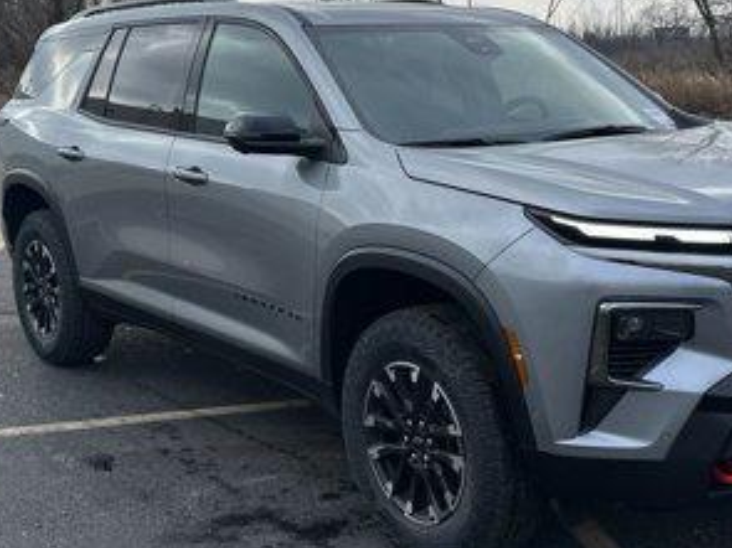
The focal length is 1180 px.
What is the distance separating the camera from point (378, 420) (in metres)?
3.84

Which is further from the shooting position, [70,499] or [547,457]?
[70,499]

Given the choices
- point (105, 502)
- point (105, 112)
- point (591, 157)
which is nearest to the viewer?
point (591, 157)

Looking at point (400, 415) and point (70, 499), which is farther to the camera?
point (70, 499)

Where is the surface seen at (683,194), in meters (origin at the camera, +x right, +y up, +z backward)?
(0.88, 0.22, -3.19)

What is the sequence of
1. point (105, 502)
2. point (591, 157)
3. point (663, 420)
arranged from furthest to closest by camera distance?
1. point (105, 502)
2. point (591, 157)
3. point (663, 420)

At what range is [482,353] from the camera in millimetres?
3458

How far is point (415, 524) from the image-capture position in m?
3.72

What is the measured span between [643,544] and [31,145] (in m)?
3.71

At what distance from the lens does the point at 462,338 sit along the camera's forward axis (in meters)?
3.51

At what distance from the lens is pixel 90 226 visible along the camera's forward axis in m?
5.52

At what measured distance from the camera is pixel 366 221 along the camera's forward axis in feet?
12.2

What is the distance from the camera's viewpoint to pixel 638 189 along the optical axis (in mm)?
3240

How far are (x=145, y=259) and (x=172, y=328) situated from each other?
34 cm

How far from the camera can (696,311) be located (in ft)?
10.1

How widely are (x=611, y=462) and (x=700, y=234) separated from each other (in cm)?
66

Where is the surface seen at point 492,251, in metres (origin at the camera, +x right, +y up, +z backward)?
(0.36, 0.06, -3.30)

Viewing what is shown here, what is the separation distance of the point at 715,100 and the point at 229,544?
2105 cm

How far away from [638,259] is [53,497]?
2487 mm

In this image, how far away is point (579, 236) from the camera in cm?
317

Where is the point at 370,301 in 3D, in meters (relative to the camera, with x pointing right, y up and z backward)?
(0.02, -0.09, -3.93)

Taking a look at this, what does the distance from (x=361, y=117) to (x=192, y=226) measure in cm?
101

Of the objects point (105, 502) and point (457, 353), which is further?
point (105, 502)
